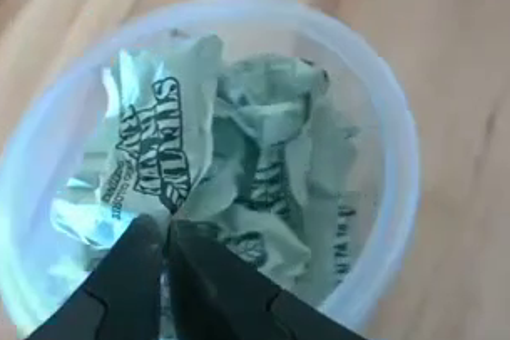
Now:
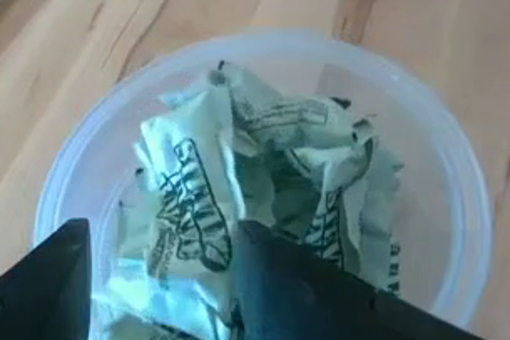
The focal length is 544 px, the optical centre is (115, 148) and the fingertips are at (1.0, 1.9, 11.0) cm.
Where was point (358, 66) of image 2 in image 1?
[321, 32]
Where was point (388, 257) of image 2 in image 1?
[336, 218]
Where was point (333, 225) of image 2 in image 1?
[277, 181]
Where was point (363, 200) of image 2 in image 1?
[309, 159]
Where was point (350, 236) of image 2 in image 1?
[295, 194]
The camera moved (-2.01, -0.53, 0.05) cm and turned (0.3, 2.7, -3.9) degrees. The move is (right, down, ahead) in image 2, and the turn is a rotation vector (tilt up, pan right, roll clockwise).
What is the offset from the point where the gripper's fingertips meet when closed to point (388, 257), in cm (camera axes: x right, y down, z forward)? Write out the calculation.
Match in image 1: (336, 218)
Lens distortion: small
Corrected for the turn = (336, 218) rotated by (-0.3, -2.7, 3.9) degrees = (302, 233)
Parallax in x = 302 - 388 = -86 px
Pixels from centre = 302 - 115 = 187 px
Depth = (focal length * move right - pixels from centre * move ahead) / parallax = (544 * (-2.01) - 187 * 0.05) / (-86) = (-1093.44 - 9.35) / (-86) = -1102.79 / (-86) = 12.8 cm
Right of the camera = (x - centre x) * depth / focal length = (388 - 115) * 12.8 / 544 = 6.4 cm
Down from the camera = (y - centre y) * depth / focal length = (257 - 148) * 12.8 / 544 = 2.6 cm
From the fingertips = (right, down, depth) - fingertips = (6.4, 2.6, 12.8) - (1.0, 1.9, 11.0) = (5.4, 0.7, 1.8) cm
Is that point where the fingertips would close? no
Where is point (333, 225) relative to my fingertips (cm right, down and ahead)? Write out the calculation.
Match in image 1: (277, 181)
Lens distortion: small
Corrected for the turn = (277, 181) rotated by (-0.3, -2.7, 3.9) degrees = (247, 193)
Parallax in x = 247 - 333 = -86 px
Pixels from centre = 247 - 115 = 132 px
Depth = (focal length * move right - pixels from centre * move ahead) / parallax = (544 * (-2.01) - 132 * 0.05) / (-86) = (-1093.44 - 6.6) / (-86) = -1100.04 / (-86) = 12.8 cm
Right of the camera = (x - centre x) * depth / focal length = (333 - 115) * 12.8 / 544 = 5.1 cm
Down from the camera = (y - centre y) * depth / focal length = (225 - 148) * 12.8 / 544 = 1.8 cm
From the fingertips = (right, down, depth) - fingertips = (5.1, 1.8, 12.8) - (1.0, 1.9, 11.0) = (4.1, -0.1, 1.8) cm
Is that point where the fingertips would close? no
